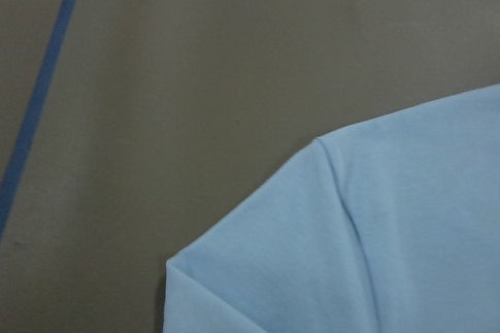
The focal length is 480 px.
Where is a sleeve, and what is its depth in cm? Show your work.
Position in the image: (269, 325)
Opposite edges: (167, 284), (369, 284)
Size in pixels = 369 - 167 = 202 px
Actual size ≈ 9.7 cm
Distance = focal length * actual size / size in pixels = 480 * 9.7 / 202 = 23.0 cm
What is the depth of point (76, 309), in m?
0.224
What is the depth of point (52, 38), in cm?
31.7
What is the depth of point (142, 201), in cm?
25.5
